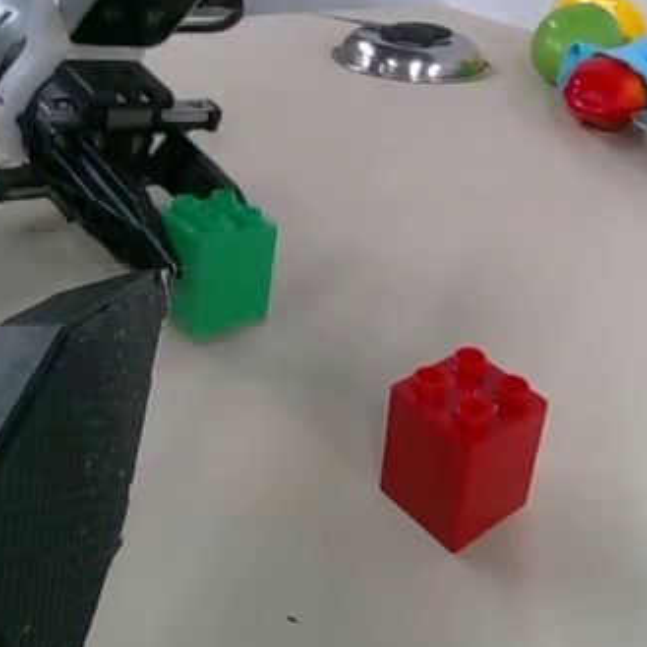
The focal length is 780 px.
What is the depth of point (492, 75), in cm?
71.7
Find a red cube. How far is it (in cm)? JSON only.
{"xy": [465, 445], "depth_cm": 20.5}
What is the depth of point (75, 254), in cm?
34.7
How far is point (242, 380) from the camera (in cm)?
27.9
